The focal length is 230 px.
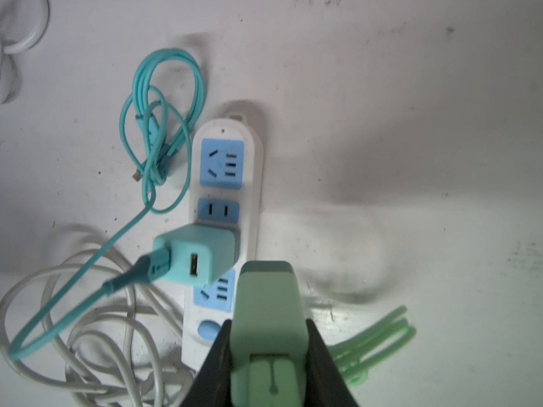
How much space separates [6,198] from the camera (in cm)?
25.2

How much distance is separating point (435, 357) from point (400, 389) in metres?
0.037

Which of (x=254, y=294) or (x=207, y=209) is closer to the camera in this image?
(x=254, y=294)

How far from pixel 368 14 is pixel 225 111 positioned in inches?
4.99

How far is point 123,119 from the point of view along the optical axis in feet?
0.650

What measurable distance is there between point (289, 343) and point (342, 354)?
0.266 feet

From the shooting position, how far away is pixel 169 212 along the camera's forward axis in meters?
0.213

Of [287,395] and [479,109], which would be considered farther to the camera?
[479,109]

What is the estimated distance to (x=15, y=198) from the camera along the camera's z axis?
0.250 metres

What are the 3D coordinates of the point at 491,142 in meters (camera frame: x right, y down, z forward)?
(0.152, -0.040, 0.159)

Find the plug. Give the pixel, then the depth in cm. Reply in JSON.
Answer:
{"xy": [266, 296], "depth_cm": 8.8}

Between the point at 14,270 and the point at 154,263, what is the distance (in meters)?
0.277

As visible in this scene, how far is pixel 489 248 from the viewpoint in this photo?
165mm

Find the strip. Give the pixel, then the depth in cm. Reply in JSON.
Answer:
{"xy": [254, 183], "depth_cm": 16.9}

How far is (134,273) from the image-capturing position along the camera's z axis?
111mm

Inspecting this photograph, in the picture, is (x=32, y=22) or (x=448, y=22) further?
(x=32, y=22)

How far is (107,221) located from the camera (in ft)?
0.747

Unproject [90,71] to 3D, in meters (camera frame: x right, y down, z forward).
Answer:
(-0.175, -0.120, 0.216)

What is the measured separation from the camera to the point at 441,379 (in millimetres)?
180
